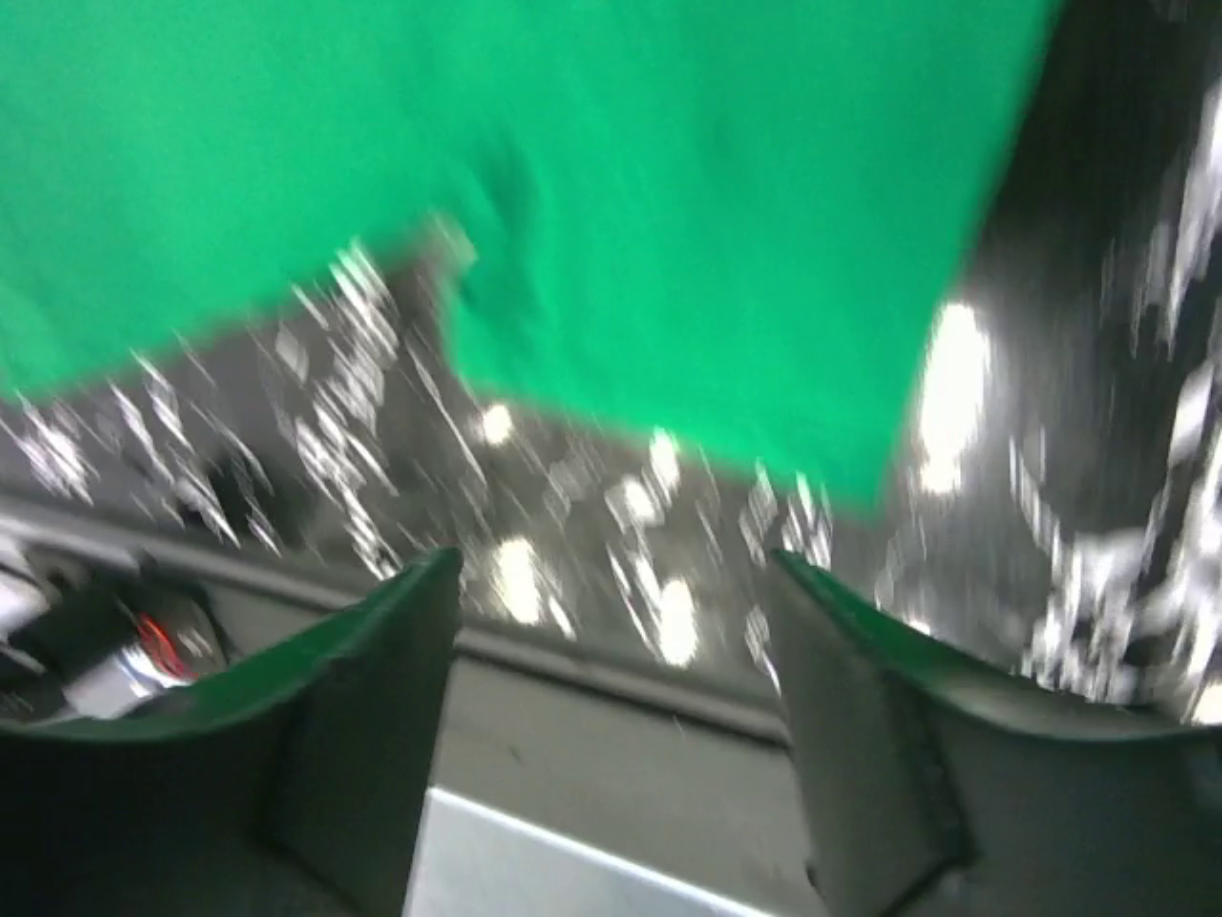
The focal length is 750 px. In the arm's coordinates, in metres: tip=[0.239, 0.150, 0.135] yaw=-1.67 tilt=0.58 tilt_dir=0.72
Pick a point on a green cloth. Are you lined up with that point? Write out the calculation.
Green cloth: pixel (631, 213)
Going straight down, the gripper lands at: (777, 362)
Error right in the image ≈ -0.053 m
Error up in the image ≈ 0.046 m
Image right, in the arm's axes = (cos(yaw), sin(yaw)) = (cos(-1.67), sin(-1.67)) = (-0.099, -0.995)
Image up, in the arm's axes = (-sin(yaw), cos(yaw)) = (0.995, -0.099)
Move = error right × image right + error up × image up = -0.053 × (-0.099, -0.995) + 0.046 × (0.995, -0.099) = (0.051, 0.048) m
Target = tip + move = (0.239, 0.150) + (0.051, 0.048) = (0.290, 0.198) m
Length of the move = √(0.051² + 0.048²) = 0.070 m
Lined up (within 0.02 m)? 0.070 ≥ 0.02, so no
